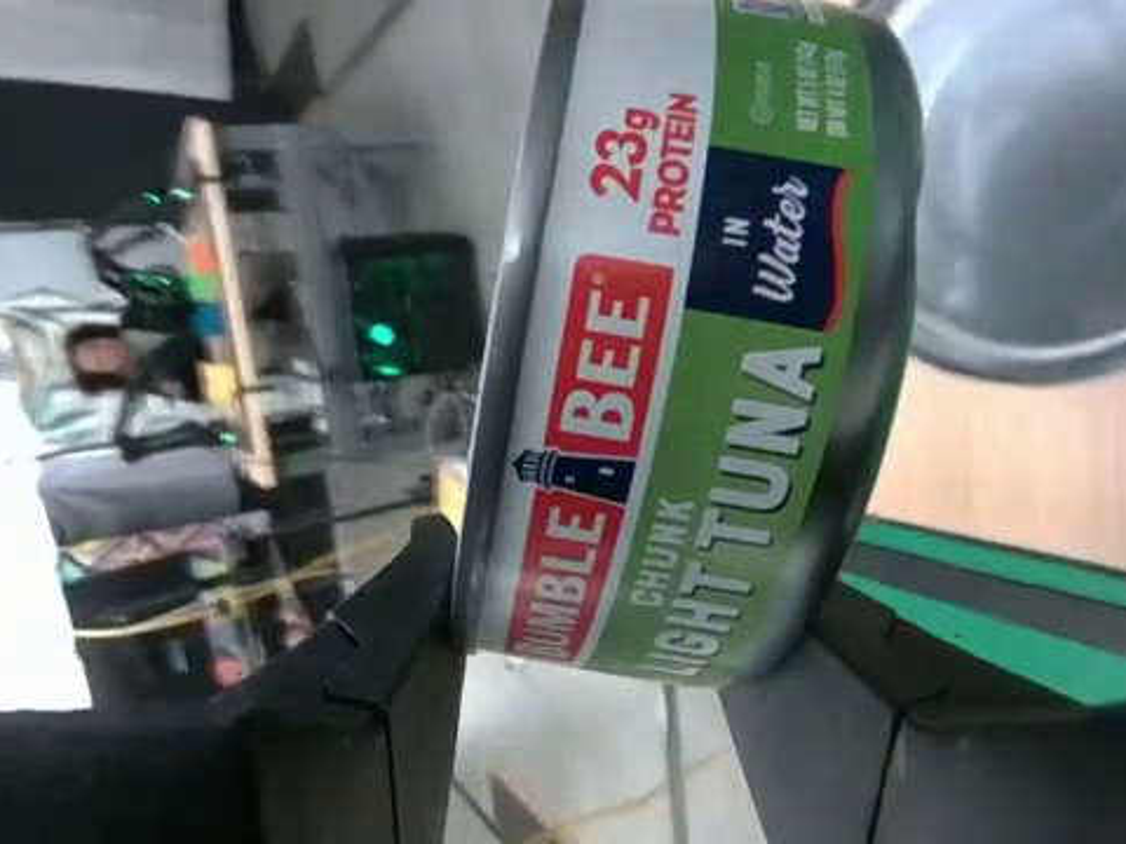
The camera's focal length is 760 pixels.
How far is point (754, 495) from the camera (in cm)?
7.3
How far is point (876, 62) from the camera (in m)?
0.075
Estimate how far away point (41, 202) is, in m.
3.535
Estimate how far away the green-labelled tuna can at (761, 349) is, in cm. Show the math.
Actual span ≈ 3.5 cm
Endpoints: (530, 304), (898, 377)
Span in pixels = sqrt((898 - 530)^2 + (377 - 304)^2) = 375 px
Distance from the camera = focal length * actual span / span in pixels = 760 * 3.5 / 375 = 7.1 cm
